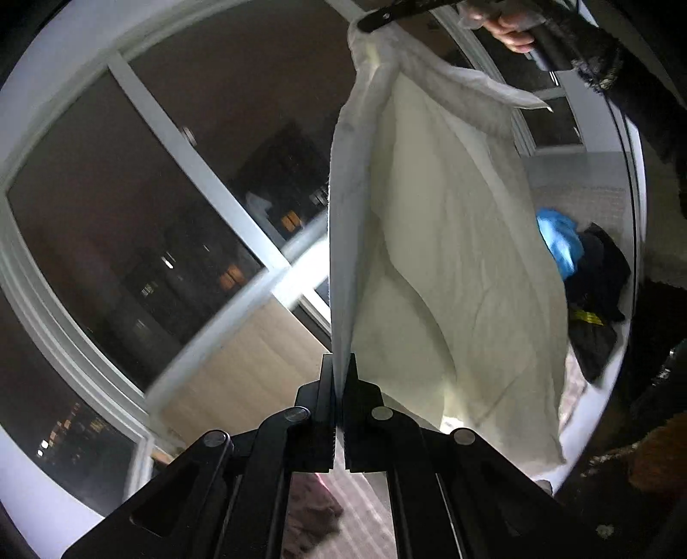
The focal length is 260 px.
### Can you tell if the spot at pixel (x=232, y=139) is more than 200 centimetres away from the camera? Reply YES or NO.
NO

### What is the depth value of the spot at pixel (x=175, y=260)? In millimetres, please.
about 723 millimetres

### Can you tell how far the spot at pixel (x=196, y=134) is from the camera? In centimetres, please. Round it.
about 65 centimetres

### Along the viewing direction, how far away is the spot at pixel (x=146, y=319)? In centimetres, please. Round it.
about 72 centimetres

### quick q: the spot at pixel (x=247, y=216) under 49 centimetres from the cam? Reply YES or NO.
NO

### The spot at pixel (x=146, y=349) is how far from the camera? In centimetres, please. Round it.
about 74 centimetres

